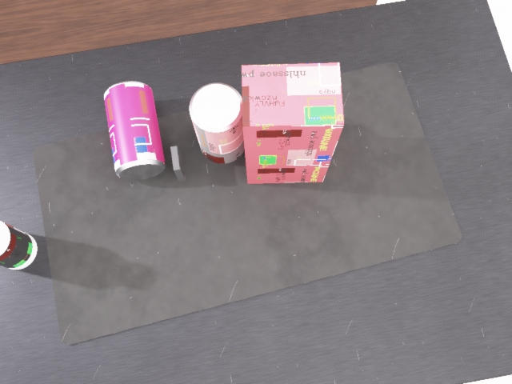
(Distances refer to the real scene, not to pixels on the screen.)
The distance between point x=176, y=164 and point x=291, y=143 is 176 mm.
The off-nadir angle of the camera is 16°.
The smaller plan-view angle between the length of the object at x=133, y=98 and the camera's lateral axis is 78°.
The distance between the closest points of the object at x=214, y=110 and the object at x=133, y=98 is 50 mm.
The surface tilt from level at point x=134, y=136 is 8°.
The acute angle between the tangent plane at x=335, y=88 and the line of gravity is 90°.
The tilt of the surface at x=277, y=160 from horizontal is 90°.
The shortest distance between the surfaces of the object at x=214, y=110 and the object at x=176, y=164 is 29 mm.
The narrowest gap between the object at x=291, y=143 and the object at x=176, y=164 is 86 mm.
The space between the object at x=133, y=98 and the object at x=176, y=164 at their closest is 12 mm.
